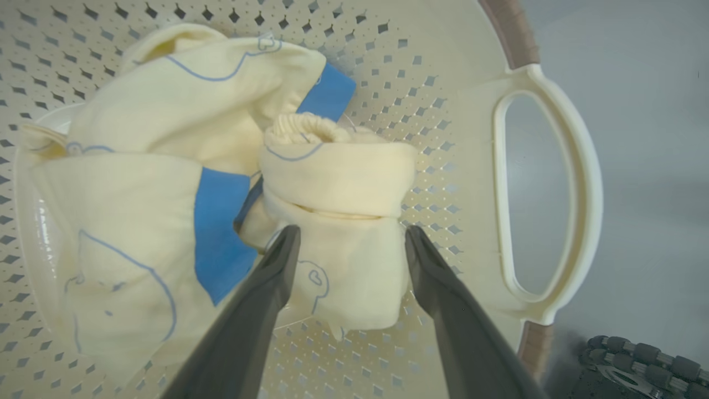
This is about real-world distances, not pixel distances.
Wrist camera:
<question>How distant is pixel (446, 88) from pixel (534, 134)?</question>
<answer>28.8 cm</answer>
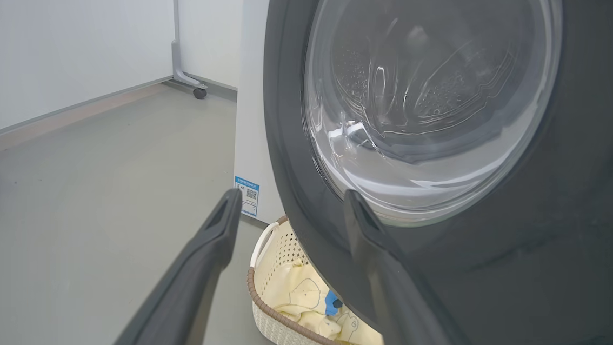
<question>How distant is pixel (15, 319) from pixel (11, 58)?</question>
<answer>67.2 cm</answer>
